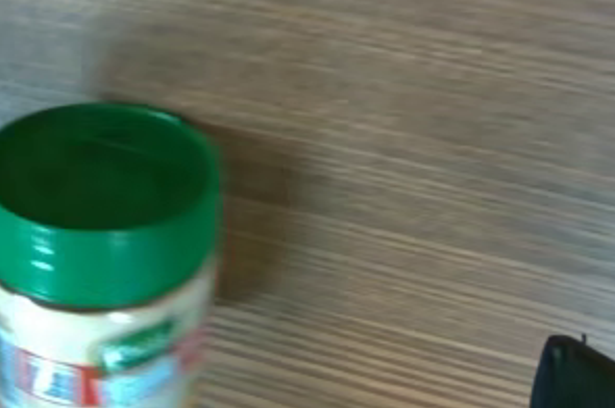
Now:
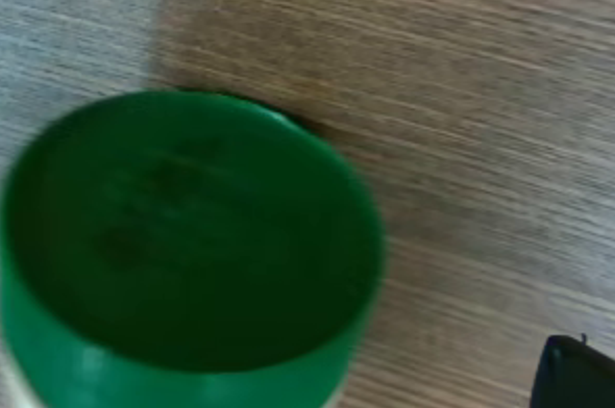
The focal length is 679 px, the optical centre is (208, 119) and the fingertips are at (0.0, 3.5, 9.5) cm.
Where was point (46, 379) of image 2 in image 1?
[2, 259]
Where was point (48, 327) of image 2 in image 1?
[2, 214]
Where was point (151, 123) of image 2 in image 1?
[85, 118]
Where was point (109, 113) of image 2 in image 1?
[59, 113]
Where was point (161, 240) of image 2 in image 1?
[75, 182]
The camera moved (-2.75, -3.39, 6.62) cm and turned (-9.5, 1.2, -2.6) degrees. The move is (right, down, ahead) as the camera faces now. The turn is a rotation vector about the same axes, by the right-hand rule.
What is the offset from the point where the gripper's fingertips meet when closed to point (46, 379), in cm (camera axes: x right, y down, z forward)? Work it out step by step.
Match in image 1: (2, 259)
Lens distortion: small
Corrected for the turn = (2, 259) rotated by (9.5, -1.2, 2.6) degrees = (-13, 135)
Parallax in y = 135 - 379 = -244 px
Pixels from centre = 135 - 119 = 16 px
Depth = (focal length × move down - pixels from centre × move ahead) / parallax = (679 × (-3.39) - 16 × 6.62) / (-244) = (-2301.81 - 105.92) / (-244) = -2407.73 / (-244) = 9.9 cm
Right of the camera = (x - centre x) × depth / focal length = (46 - 208) × 9.9 / 679 = -2.4 cm
Down from the camera = (y - centre y) × depth / focal length = (379 - 119) × 9.9 / 679 = 3.8 cm
From the fingertips = (right, down, depth) - fingertips = (-2.4, 3.8, 9.9) - (0.0, 3.5, 9.5) = (-2.4, 0.3, 0.4) cm
Would closing now pinch that exact spot? maybe
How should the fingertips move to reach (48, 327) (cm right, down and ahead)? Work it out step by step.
Match in image 1: (2, 214)
Lens distortion: small
Corrected for the turn = (2, 214) rotated by (9.5, -1.2, 2.6) degrees = (-13, 91)
Parallax in y = 91 - 327 = -236 px
Pixels from centre = 91 - 119 = -28 px
Depth = (focal length × move down - pixels from centre × move ahead) / parallax = (679 × (-3.39) - (-28) × 6.62) / (-236) = (-2301.81 - (-185.36)) / (-236) = -2116.45 / (-236) = 9.0 cm
Right of the camera = (x - centre x) × depth / focal length = (48 - 208) × 9.0 / 679 = -2.1 cm
Down from the camera = (y - centre y) × depth / focal length = (327 - 119) × 9.0 / 679 = 2.8 cm
From the fingertips = (right, down, depth) - fingertips = (-2.1, 2.8, 9.0) - (0.0, 3.5, 9.5) = (-2.1, -0.7, -0.5) cm
Would closing now pinch that exact spot? maybe
